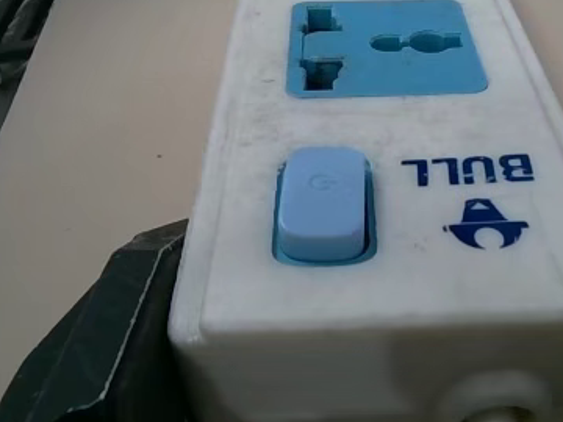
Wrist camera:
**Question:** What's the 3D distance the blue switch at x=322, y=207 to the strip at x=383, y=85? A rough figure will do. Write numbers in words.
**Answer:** Three centimetres

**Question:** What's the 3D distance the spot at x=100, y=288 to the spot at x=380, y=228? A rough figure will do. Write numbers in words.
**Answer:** Three centimetres

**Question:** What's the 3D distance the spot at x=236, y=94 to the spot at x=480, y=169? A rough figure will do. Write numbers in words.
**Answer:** Four centimetres

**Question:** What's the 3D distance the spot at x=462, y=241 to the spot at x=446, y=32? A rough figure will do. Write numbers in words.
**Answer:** Five centimetres

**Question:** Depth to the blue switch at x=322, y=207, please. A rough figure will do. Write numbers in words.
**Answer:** Seven centimetres

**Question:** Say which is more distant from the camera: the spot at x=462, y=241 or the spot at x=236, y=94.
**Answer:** The spot at x=236, y=94

